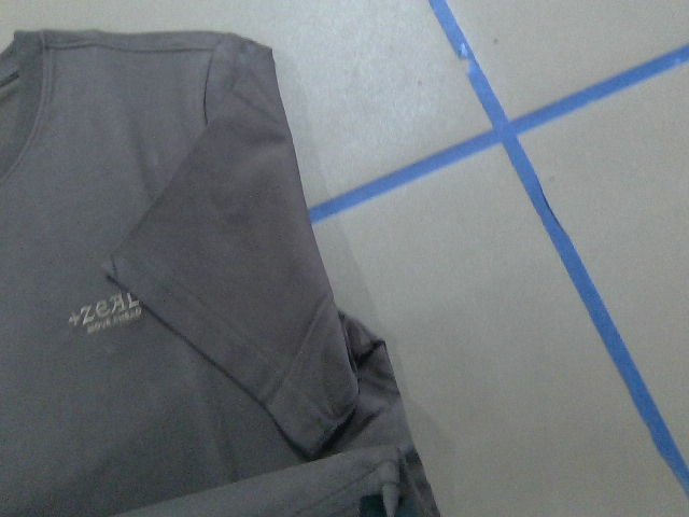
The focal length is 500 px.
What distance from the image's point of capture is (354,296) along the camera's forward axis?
11.49 inches

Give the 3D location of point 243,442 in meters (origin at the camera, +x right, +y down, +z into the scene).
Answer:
(-0.057, 0.104, 0.279)

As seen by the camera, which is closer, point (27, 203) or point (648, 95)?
point (648, 95)

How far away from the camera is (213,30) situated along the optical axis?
34.0cm

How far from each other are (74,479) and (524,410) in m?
0.26

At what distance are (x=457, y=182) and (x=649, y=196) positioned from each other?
11.0 cm

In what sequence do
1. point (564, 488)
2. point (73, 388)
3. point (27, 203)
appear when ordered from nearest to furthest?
point (564, 488)
point (73, 388)
point (27, 203)

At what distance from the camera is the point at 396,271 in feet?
0.96

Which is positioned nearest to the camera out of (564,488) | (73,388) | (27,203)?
(564,488)

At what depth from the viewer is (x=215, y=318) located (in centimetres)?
29.3

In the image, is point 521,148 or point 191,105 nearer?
point 521,148

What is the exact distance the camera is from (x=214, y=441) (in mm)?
280

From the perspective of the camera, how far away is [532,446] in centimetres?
26.5

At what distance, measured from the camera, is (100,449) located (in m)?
0.29

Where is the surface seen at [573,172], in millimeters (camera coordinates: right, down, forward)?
(134, -50, 294)

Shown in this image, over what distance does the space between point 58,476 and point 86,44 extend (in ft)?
0.93

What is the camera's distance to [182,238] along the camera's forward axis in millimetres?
303

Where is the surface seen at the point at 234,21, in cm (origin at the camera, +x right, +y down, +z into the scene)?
(-7.6, -16.1, 34.0)

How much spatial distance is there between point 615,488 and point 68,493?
30.0 centimetres

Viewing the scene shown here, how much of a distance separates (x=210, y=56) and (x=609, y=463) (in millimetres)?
343

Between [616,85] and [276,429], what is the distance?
28.7 cm

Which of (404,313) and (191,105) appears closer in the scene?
(404,313)

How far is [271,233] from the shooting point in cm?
29.8
